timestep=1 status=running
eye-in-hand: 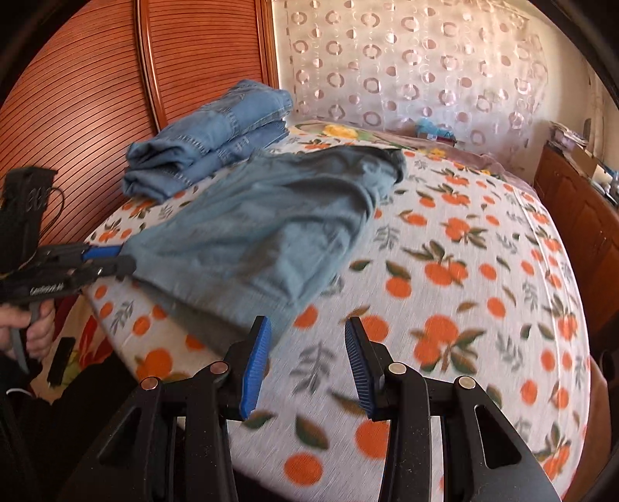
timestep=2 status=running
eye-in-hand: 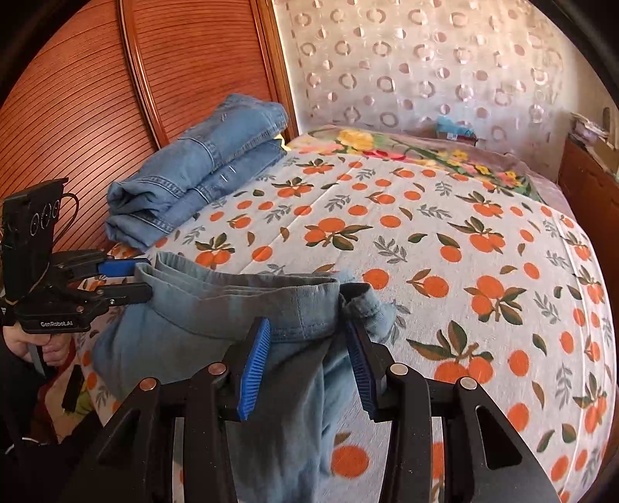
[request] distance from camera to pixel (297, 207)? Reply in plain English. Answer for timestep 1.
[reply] Estimated at 22.9 cm.
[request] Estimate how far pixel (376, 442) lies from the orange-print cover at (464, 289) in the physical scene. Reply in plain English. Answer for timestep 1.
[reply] Close to 13.9 cm.
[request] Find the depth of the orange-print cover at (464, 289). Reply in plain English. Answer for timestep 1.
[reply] It's about 17.0 cm away.
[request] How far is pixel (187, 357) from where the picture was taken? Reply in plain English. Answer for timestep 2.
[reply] Maybe 14.8 cm.
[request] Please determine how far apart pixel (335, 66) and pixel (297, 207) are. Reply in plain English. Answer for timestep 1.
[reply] About 211.9 cm, straight-line.
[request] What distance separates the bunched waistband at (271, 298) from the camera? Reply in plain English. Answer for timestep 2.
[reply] About 13.0 cm from the camera.
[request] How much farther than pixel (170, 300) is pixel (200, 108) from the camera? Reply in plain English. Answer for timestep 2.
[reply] Something like 56.7 cm.
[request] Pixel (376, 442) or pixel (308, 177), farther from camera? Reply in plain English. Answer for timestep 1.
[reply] The farther one is pixel (308, 177).
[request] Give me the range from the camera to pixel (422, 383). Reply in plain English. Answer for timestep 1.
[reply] It's about 6.6 cm away.
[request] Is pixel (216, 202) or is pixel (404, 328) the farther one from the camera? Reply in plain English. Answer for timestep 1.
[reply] pixel (216, 202)
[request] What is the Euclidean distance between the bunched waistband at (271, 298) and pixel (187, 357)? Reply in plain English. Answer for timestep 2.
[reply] Approximately 8.4 cm.
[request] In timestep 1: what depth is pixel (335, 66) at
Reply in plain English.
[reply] About 153.4 cm from the camera.
